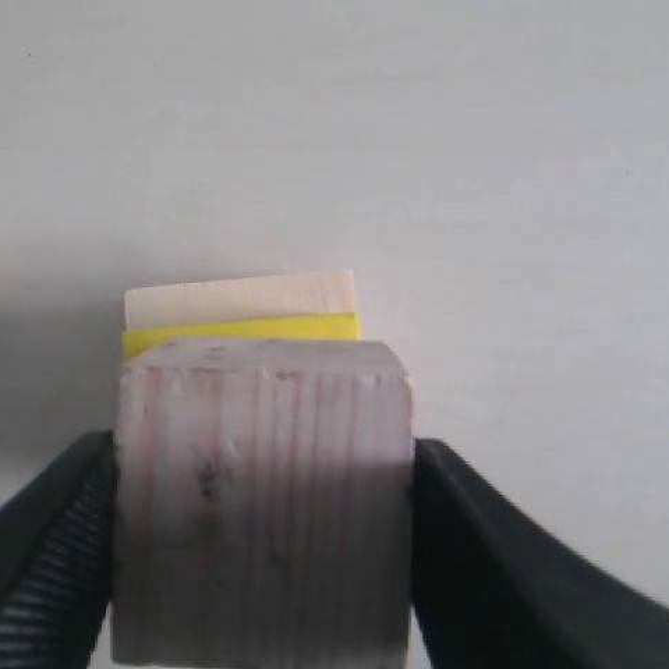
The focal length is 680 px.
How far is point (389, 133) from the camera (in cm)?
31.1
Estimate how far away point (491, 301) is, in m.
0.313
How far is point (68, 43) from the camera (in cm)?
30.5
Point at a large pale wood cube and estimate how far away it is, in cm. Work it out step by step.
Location: (266, 449)
Edges: (117, 502), (409, 506)
Size in the image = √((409 - 117)² + (506 - 502)²) = 292 px
Real size ≈ 4.4 cm
Depth = focal length × real size / size in the image = 680 × 4.4 / 292 = 10.2 cm
